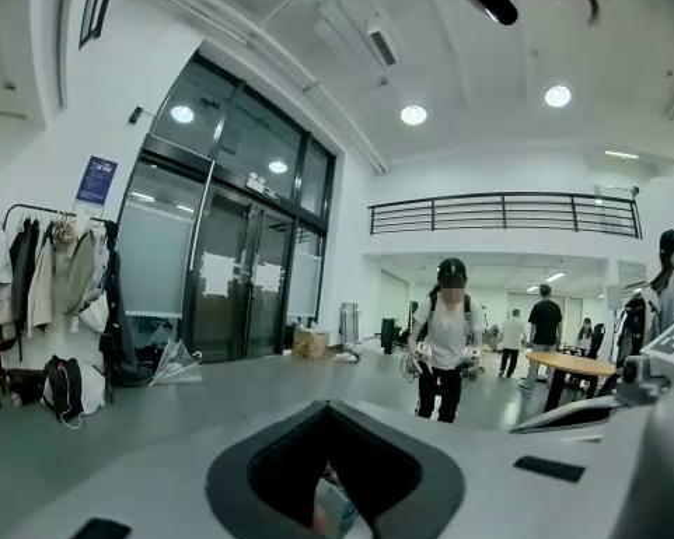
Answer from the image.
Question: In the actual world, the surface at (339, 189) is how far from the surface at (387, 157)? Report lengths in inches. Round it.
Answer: They're about 77 in apart.

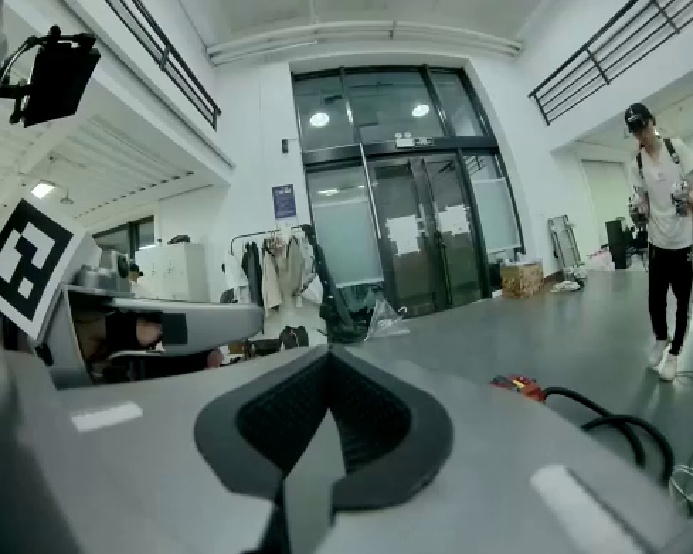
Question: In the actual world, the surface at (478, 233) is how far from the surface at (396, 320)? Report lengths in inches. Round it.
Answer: They're about 81 in apart.

